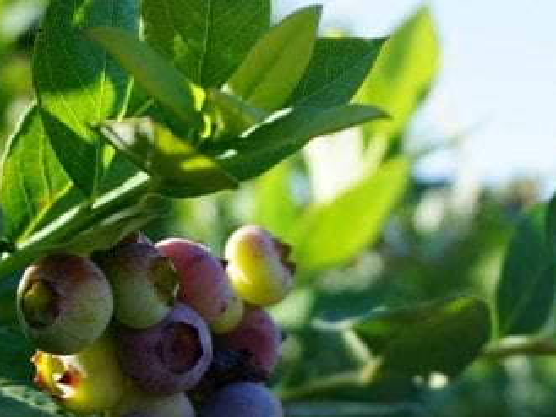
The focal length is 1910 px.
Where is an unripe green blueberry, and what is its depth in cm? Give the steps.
Location: (65, 303)
Endpoints: (59, 352), (68, 254)
Apparent size = √((68 − 59)² + (352 − 254)²) = 98 px
True size ≈ 1.3 cm
Depth = focal length × true size / apparent size = 1910 × 1.3 / 98 = 25.3 cm
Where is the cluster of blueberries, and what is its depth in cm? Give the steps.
Location: (163, 343)
Endpoints: (17, 303), (271, 373)
Apparent size = √((271 − 17)² + (373 − 303)²) = 263 px
True size ≈ 3.6 cm
Depth = focal length × true size / apparent size = 1910 × 3.6 / 263 = 26.1 cm
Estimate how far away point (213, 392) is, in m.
0.282
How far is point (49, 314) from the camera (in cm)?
24.6
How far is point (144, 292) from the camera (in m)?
0.255
